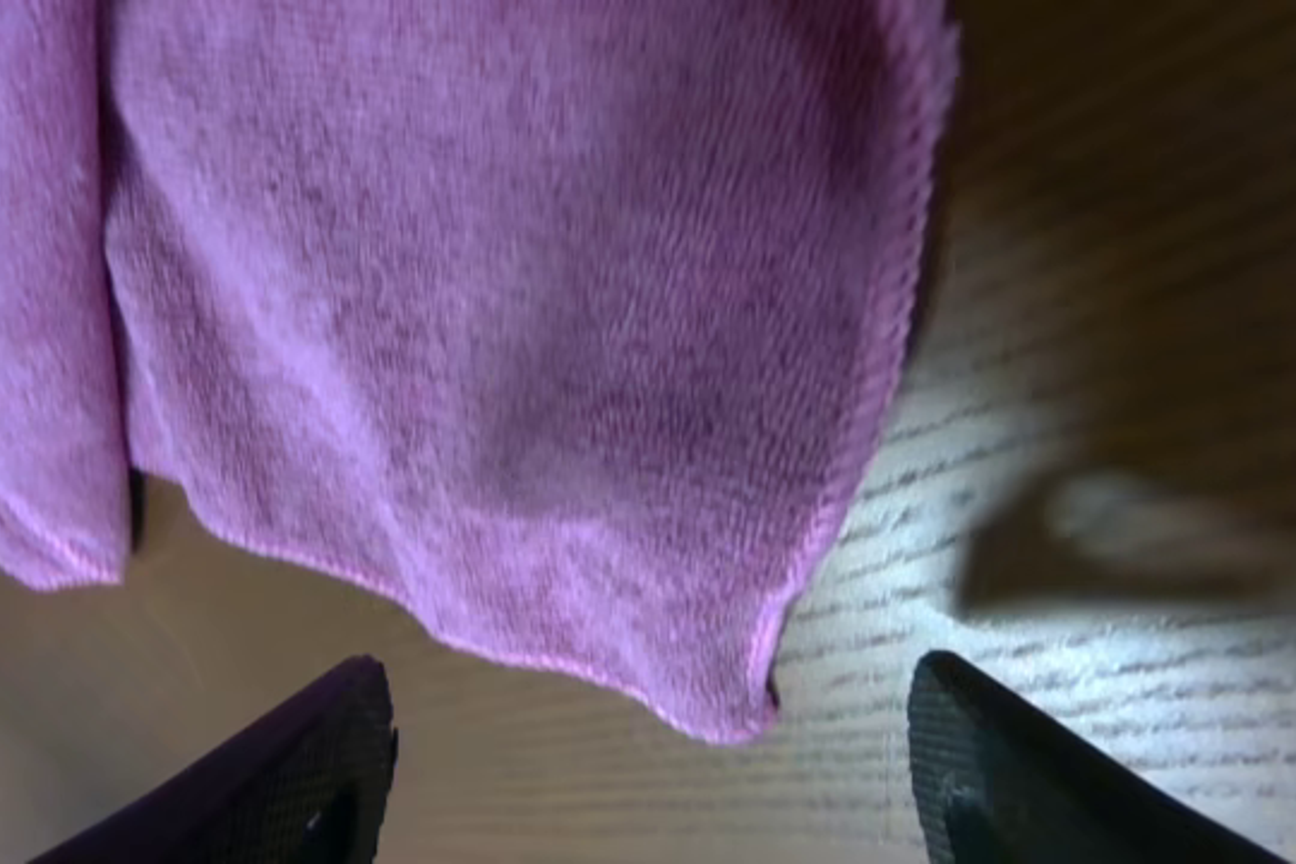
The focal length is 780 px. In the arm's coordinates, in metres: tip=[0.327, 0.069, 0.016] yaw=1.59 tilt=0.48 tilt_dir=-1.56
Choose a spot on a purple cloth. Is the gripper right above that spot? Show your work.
Purple cloth: pixel (438, 267)
Spot straight below the gripper: (707, 619)
Error right in the image ≈ -0.049 m
Error up in the image ≈ 0.044 m
Image right, in the arm's axes = (cos(yaw), sin(yaw)) = (cos(1.59), sin(1.59)) = (-0.019, 1.000)
Image up, in the arm's axes = (-sin(yaw), cos(yaw)) = (-1.000, -0.019)
Move = error right · image right + error up · image up = -0.049 · (-0.019, 1.000) + 0.044 · (-1.000, -0.019) = (-0.043, -0.050) m
New position = tip + move = (0.327, 0.069) + (-0.043, -0.050) = (0.284, 0.019) m
Length of the move = √((-0.043)² + (-0.050)²) = 0.066 m
Lined up (within 0.02 m)? 0.066 ≥ 0.02, so no
